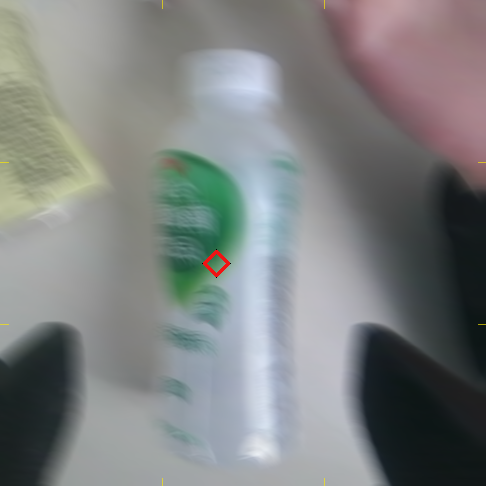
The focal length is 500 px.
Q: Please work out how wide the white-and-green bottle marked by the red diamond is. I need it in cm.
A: About 5.5 cm.
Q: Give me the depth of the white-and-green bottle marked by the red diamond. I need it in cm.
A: About 20.4 cm.
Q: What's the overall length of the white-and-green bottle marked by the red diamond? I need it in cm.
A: About 17.0 cm.
